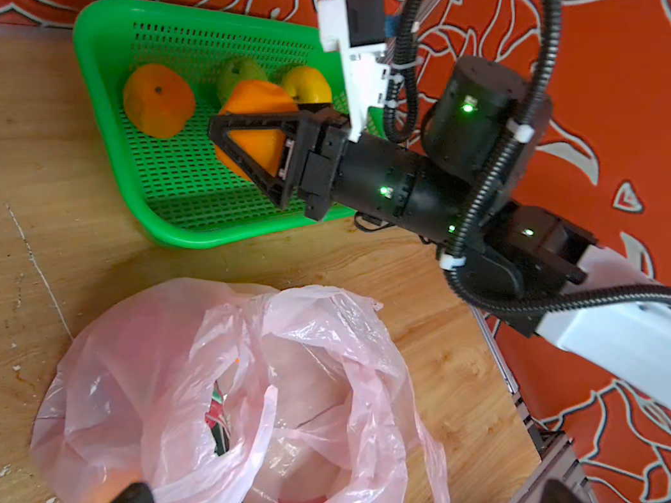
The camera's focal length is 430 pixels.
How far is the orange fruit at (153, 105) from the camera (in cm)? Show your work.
Physical size: about 7.5 cm
Edge pixels: (137, 127), (178, 74)
Size in the image = sqrt((178 - 137)^2 + (127 - 74)^2) = 67 px
Distance = focal length * physical size / size in the image = 430 * 7.5 / 67 = 48.1 cm
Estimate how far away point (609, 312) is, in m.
0.268
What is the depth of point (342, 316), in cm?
44.7
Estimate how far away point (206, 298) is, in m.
0.361
